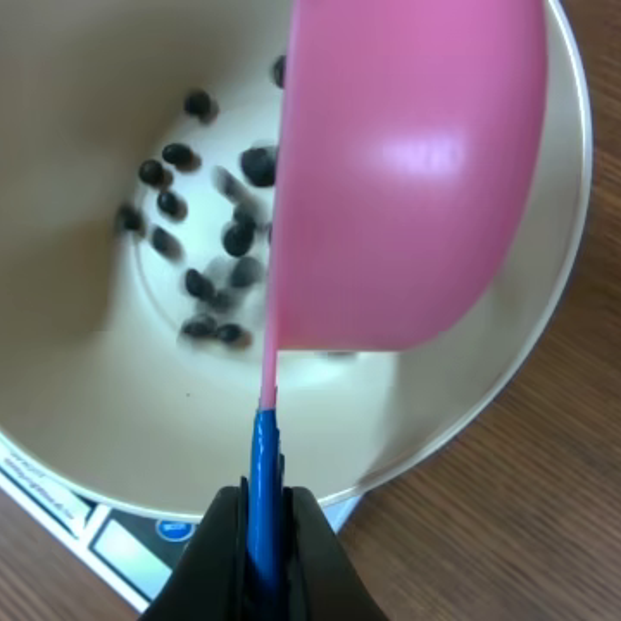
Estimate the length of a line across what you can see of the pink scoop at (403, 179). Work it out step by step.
Actual size ≈ 4.0 cm
Edges: (279, 170), (528, 189)
Size in pixels = √((528 − 279)² + (189 − 170)²) = 250 px
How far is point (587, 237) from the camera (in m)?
0.20
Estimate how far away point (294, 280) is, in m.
0.09
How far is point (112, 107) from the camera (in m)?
0.19
